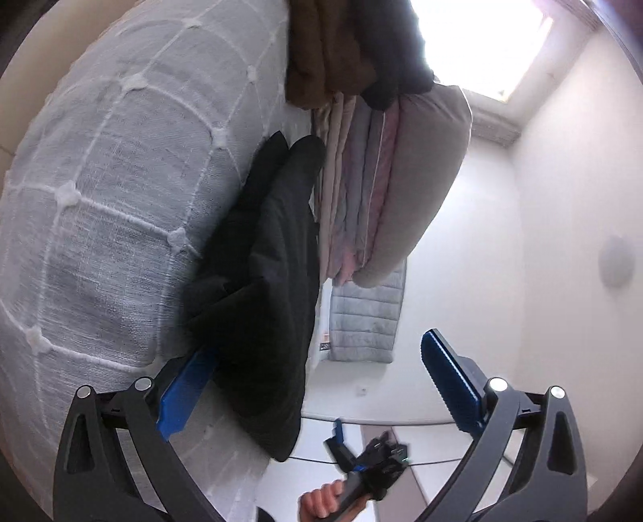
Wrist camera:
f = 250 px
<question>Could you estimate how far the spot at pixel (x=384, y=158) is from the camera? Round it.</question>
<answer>25 in</answer>
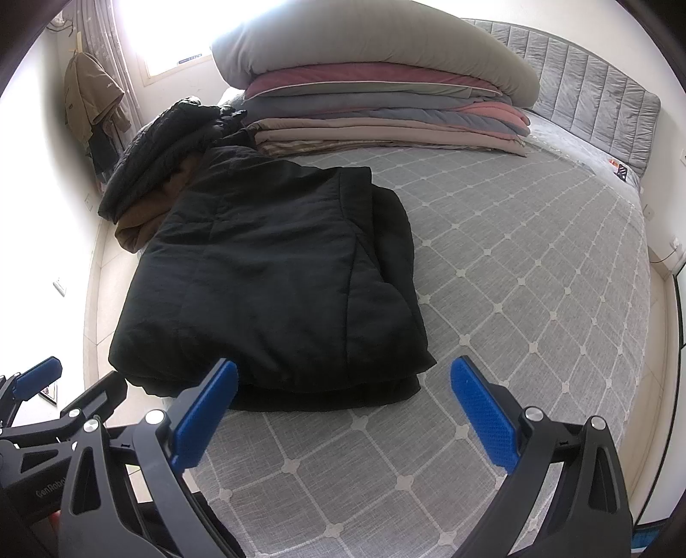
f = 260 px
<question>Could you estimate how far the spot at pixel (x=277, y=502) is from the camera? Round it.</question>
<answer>5 in</answer>
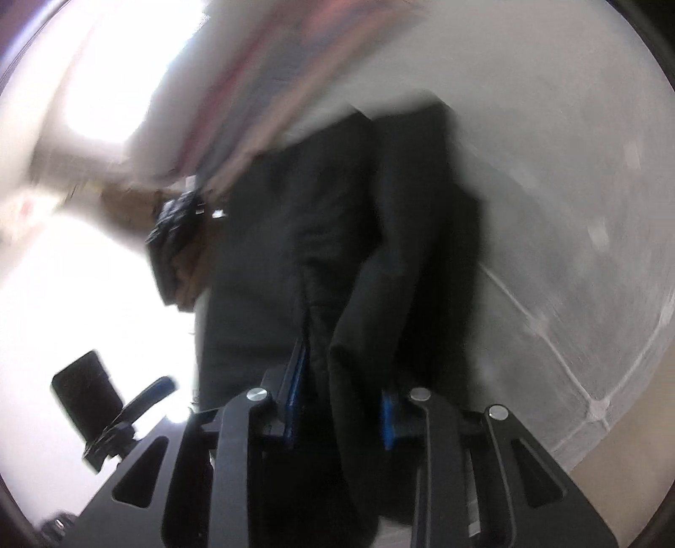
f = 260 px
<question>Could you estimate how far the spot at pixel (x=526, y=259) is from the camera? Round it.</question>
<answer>4 in</answer>
